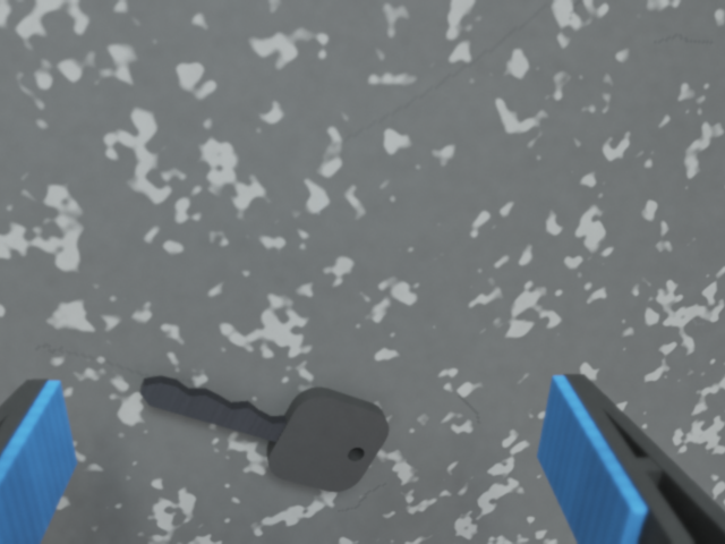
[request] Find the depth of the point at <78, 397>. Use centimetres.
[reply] 13.1 centimetres.
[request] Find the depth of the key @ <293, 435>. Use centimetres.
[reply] 14.4 centimetres.
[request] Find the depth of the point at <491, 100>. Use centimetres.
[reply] 12.6 centimetres.
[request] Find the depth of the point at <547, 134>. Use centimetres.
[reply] 13.2 centimetres.
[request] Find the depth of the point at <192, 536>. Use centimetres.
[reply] 15.4 centimetres.
